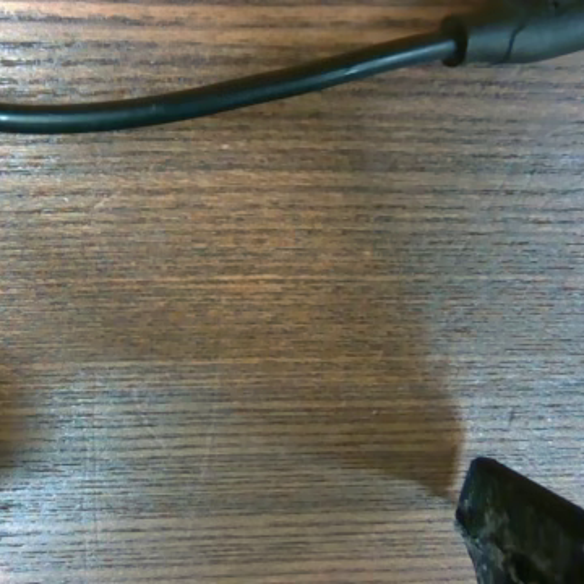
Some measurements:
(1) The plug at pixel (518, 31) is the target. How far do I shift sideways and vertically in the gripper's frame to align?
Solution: right 4.1 cm; up 7.3 cm
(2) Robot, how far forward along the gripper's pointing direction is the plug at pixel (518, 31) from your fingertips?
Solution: 0.6 cm
